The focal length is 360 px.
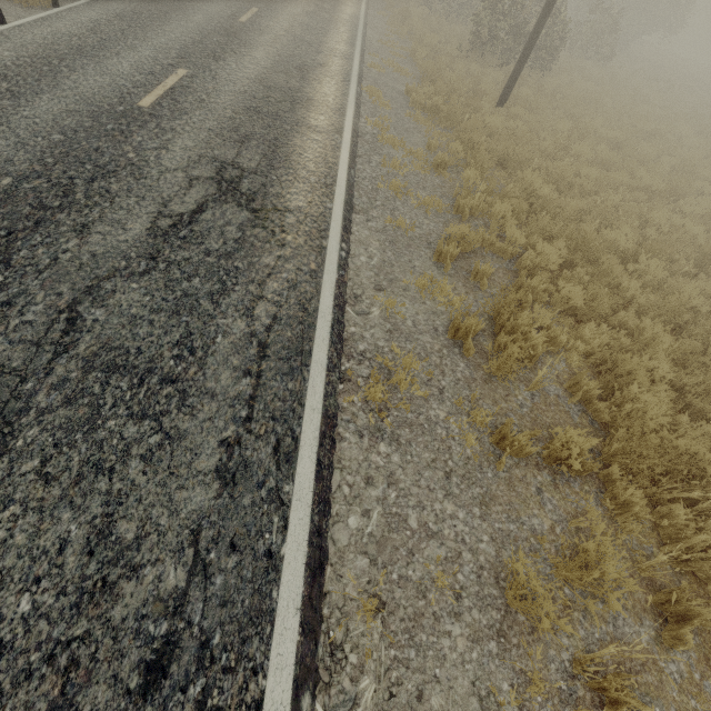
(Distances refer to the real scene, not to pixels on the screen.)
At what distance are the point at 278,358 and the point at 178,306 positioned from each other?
4.01 ft

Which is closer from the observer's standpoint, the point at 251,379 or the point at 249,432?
the point at 249,432

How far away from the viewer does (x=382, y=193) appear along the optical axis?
22.2 feet

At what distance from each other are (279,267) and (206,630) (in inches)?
146

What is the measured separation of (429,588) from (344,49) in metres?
15.0

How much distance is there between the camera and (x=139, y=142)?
18.1 feet

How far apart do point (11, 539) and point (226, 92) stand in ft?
27.5

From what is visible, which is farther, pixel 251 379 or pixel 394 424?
pixel 394 424

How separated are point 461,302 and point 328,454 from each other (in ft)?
9.90

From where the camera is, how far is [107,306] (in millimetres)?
3584

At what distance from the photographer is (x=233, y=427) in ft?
10.4

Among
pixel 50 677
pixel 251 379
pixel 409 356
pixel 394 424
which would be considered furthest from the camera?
pixel 409 356

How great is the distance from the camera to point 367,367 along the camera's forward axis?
4129 millimetres

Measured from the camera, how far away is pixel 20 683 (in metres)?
1.98

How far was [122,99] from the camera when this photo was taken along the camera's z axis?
246 inches

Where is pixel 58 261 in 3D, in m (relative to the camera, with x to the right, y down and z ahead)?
(-3.16, -1.00, 3.78)

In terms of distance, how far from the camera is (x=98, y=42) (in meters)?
7.62

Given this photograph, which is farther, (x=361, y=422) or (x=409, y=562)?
(x=361, y=422)

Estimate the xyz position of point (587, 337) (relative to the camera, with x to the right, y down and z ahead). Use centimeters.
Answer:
(348, -28, 535)

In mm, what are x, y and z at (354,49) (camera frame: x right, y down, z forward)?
(-19, -10459, 12148)

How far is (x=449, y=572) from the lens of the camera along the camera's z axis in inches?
119

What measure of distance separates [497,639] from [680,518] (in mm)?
2548

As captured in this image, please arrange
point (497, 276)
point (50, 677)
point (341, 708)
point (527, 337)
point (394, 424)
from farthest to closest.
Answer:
point (497, 276) > point (527, 337) > point (394, 424) > point (341, 708) > point (50, 677)
